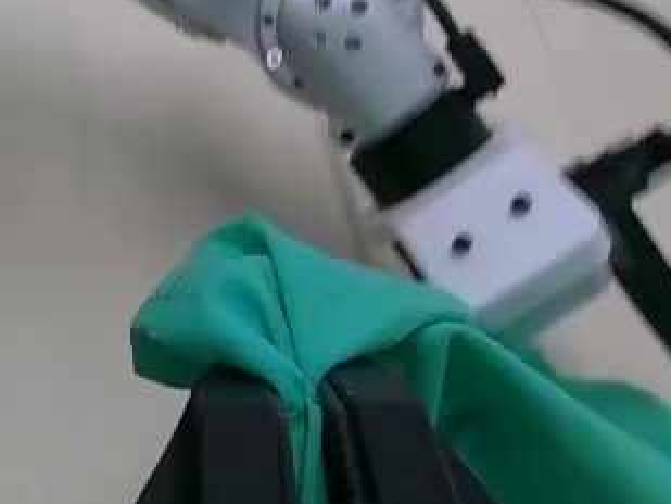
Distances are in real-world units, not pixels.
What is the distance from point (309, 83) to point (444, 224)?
0.223 feet

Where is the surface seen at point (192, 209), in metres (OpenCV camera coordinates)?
(-0.057, -0.017, 0.338)

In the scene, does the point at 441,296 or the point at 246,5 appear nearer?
the point at 441,296

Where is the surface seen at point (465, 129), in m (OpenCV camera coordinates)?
(0.041, -0.040, 0.291)

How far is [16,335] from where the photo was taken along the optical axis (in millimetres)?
279

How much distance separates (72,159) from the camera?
32.9 centimetres

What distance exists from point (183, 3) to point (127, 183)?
77 mm

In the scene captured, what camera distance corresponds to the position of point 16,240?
11.76 inches

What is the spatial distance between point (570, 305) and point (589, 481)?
15.1 cm

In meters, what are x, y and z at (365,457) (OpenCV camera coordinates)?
(0.002, 0.018, 0.074)

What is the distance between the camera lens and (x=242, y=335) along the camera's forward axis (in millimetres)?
89

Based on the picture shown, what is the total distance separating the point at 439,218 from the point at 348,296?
0.572 ft

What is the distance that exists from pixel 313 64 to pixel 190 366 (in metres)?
0.210

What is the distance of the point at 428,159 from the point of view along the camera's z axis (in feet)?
0.948

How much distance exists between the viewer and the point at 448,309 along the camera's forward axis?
0.363 ft

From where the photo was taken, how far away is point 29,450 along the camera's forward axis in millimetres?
258

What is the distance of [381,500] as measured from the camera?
0.069 meters

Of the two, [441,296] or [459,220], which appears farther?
[459,220]

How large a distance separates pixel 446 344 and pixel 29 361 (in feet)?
0.668

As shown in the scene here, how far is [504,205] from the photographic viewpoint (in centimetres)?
27.0
